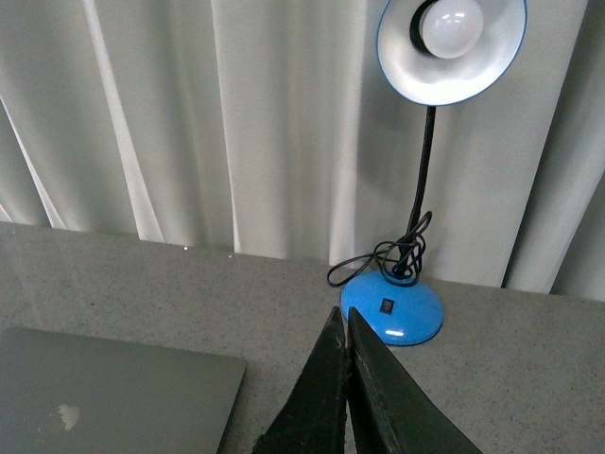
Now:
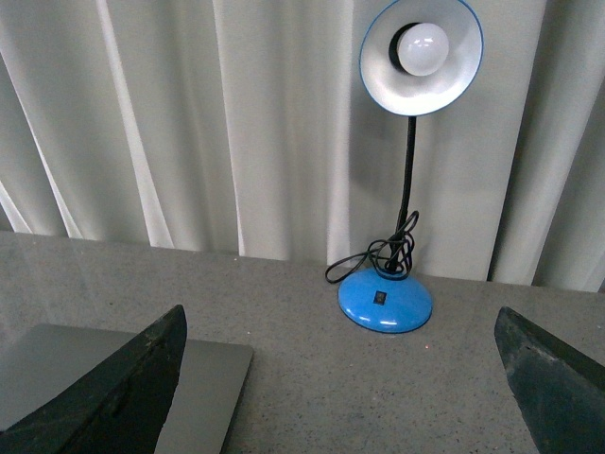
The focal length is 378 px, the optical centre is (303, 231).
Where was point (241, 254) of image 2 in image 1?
[236, 251]
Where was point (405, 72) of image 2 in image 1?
[428, 54]
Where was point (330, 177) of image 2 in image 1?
[335, 171]
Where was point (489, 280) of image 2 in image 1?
[504, 287]
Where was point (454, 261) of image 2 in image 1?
[467, 265]
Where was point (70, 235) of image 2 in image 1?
[53, 225]
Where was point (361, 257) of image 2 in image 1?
[366, 259]
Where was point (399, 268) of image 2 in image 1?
[408, 272]
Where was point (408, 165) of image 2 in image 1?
[424, 161]
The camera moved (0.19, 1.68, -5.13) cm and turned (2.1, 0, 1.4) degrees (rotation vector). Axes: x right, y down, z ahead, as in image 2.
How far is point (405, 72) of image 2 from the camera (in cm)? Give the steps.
Same point in image 1: (428, 54)
Lens distortion: small
With the camera's turn undone = (428, 54) rotated by (-2.1, 0, -1.4) degrees = (422, 68)
Disparity in x = 422 - 405 = 17 px
Pixels from centre = 422 - 303 = 119 px
Depth = (focal length * move right - pixels from centre * move ahead) / disparity = (378 * 0.19 - 119 * (-5.13)) / 17 = (71.82 - (-610.47)) / 17 = 682.29 / 17 = 40.1 cm
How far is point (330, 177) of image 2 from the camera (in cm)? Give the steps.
Same point in image 1: (335, 171)
Lens distortion: small
With the camera's turn undone = (335, 171) rotated by (-2.1, 0, -1.4) degrees = (334, 184)
Disparity in y = 184 - 177 = 7 px, too small to triangulate
Depth by eye ~ 57.6 cm
